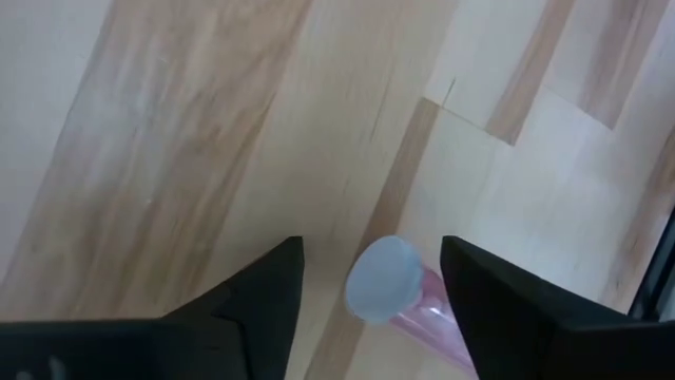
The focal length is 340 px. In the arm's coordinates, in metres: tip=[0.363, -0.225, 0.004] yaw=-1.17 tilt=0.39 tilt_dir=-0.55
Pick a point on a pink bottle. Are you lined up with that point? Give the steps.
Pink bottle: at (406, 306)
Going straight down, the gripper lands at: (363, 246)
Error right in the picture ≈ 0.015 m
Error up in the picture ≈ -0.021 m
Picture right, in the arm's axes = (cos(yaw), sin(yaw)) = (cos(-1.17), sin(-1.17)) = (0.390, -0.921)
Picture up, in the arm's axes = (-sin(yaw), cos(yaw)) = (0.921, 0.390)
Move = error right * picture right + error up * picture up = 0.015 * (0.390, -0.921) + (-0.021) * (0.921, 0.390) = (-0.013, -0.022) m
Target = tip + move = (0.363, -0.225) + (-0.013, -0.022) = (0.350, -0.247) m
Length of the move = sqrt((-0.013)^2 + (-0.022)^2) = 0.026 m
Lined up (within 0.02 m)? 0.026 >= 0.02, so no
